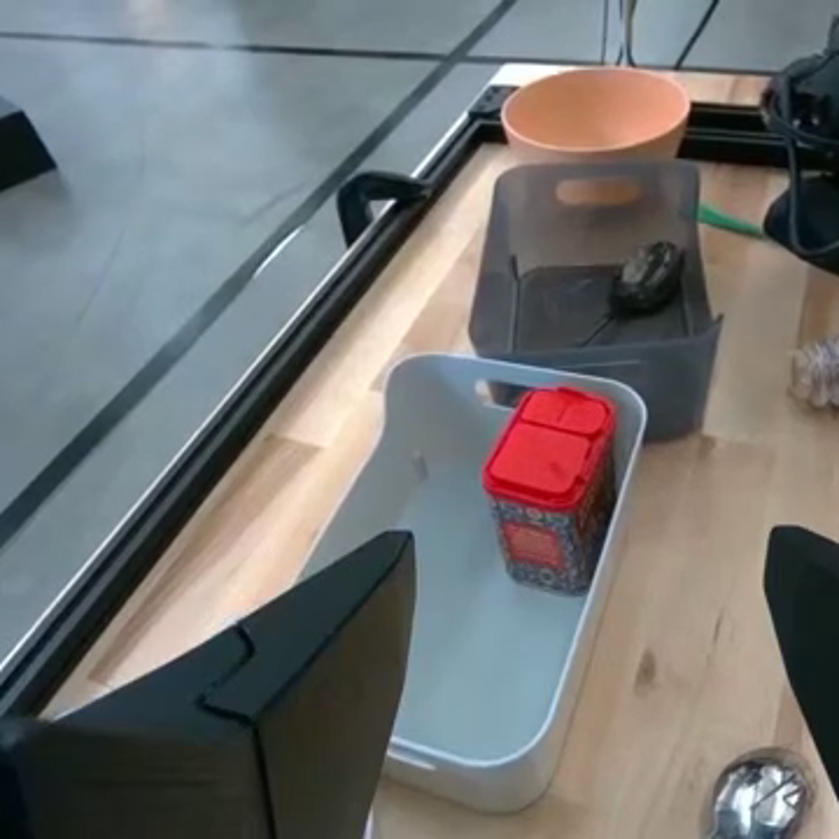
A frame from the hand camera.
(1) With respect to the camera, is the white bin near (502, 637) moved farther or closer when it's brought to the orange bowl near (595, 115)?
Solution: farther
(2) To reach the red-lidded tin near (548, 469), which is stationary, would the orange bowl near (595, 115) move closer to the camera or farther from the camera?
Solution: closer
(3) In this photo, would you say the red-lidded tin near (548, 469) is down or up from the orange bowl near (595, 115)?
Solution: down
(4) Which way in the image, up or down, should the robot move the white bin near (502, 637) to put it at the orange bowl near (595, 115)?
Solution: up
